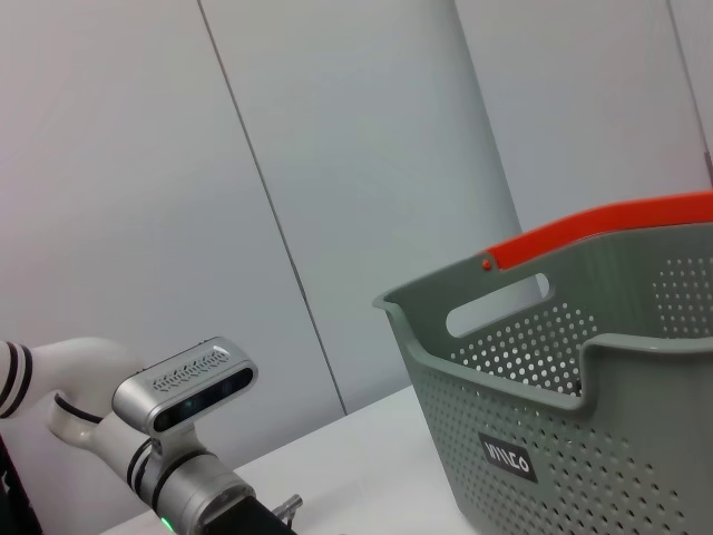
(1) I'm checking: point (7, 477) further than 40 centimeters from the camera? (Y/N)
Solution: Y
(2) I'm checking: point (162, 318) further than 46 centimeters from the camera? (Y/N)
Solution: Y
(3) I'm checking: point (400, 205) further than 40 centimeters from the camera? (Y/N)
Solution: Y
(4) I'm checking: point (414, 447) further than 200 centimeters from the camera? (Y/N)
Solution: N
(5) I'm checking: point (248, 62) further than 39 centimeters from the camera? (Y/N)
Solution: Y
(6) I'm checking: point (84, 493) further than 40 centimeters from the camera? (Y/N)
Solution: Y
